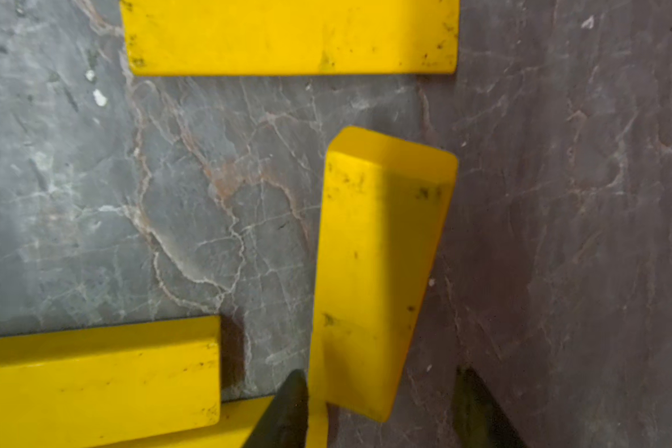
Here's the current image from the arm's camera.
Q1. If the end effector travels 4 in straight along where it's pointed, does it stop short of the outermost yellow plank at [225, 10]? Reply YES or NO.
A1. NO.

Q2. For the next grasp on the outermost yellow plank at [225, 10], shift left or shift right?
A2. Left.

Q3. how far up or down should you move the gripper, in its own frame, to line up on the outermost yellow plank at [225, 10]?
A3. 3.1 in up.

